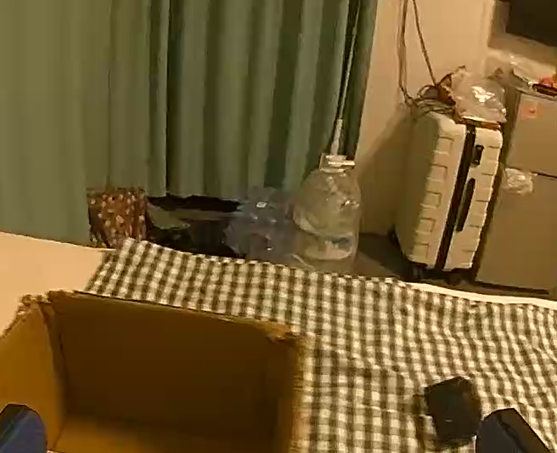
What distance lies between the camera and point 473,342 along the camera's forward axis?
625mm

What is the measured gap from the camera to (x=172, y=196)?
92.17 inches

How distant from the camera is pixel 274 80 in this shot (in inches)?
85.40

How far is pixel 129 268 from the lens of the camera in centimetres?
66.8

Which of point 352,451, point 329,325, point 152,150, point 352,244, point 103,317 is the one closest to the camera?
point 103,317

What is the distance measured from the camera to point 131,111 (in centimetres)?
202.3

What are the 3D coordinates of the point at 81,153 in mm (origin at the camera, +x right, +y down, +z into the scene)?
(-579, -222, 1466)

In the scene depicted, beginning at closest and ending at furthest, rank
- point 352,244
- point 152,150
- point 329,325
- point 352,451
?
point 352,451 < point 329,325 < point 352,244 < point 152,150

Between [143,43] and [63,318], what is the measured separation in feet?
6.03

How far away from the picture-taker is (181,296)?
0.64m

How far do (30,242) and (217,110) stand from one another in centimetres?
159.8

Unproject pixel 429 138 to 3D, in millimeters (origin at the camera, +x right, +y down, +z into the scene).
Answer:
(552, -325, 1852)

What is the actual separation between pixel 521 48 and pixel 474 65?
0.23 metres

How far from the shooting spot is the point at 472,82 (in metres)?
1.85

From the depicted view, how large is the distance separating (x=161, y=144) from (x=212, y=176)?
27.6 centimetres

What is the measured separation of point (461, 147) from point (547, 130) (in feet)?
1.17

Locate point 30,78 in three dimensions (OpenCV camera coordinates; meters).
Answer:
(-0.599, -0.369, 1.140)

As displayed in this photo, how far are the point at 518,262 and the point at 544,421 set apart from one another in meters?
1.57

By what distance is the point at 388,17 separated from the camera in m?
1.99

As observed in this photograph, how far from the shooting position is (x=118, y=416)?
44.4cm

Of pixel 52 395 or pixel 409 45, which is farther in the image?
pixel 409 45

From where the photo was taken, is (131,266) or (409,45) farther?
(409,45)

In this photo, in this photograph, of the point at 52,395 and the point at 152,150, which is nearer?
the point at 52,395
